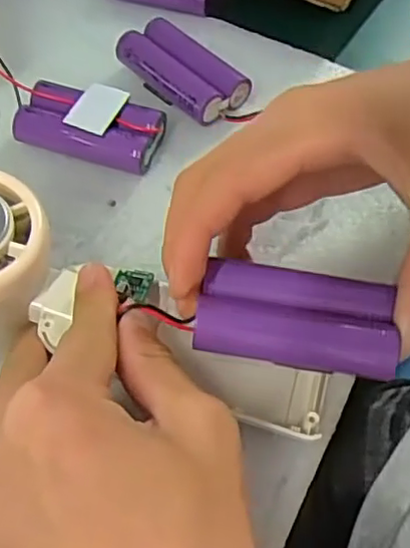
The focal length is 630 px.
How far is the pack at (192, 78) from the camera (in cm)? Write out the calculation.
Edges: (125, 32), (235, 111)
Actual size: about 6.9 cm
Apparent size = sqrt((235 - 125)^2 + (111 - 32)^2) = 135 px
Distance from the camera = focal length * actual size / apparent size = 630 * 6.9 / 135 = 32.2 cm
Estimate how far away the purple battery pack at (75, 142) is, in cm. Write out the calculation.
Edges: (18, 107), (159, 145)
Actual size: about 7.0 cm
Apparent size = sqrt((159 - 18)^2 + (145 - 107)^2) = 146 px
Distance from the camera = focal length * actual size / apparent size = 630 * 7.0 / 146 = 30.2 cm
